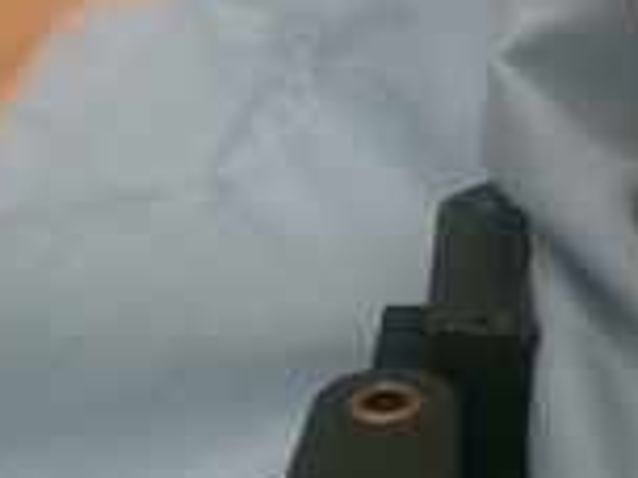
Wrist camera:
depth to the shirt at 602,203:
80mm.
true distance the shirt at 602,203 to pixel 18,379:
113mm.
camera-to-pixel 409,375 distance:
74mm.
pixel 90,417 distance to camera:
150mm.
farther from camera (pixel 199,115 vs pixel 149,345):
Pixel 199,115.
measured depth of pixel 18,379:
162mm.
